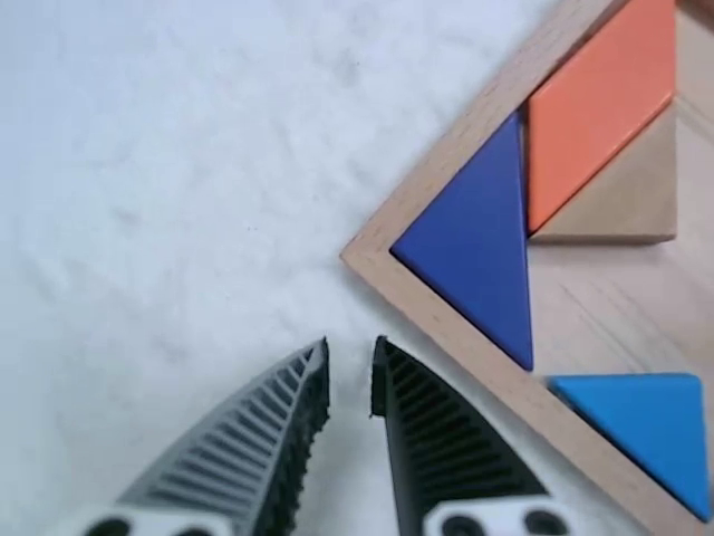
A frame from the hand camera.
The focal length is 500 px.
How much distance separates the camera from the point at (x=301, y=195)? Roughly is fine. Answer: The depth is 14 centimeters.
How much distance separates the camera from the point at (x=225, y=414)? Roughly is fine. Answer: The depth is 10 centimeters.
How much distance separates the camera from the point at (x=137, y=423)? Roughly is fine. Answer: The depth is 15 centimeters.
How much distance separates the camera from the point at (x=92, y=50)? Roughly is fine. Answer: The depth is 16 centimeters.
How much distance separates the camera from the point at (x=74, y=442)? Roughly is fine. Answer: The depth is 15 centimeters.
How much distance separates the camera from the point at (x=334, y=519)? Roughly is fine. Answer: The depth is 14 centimeters.
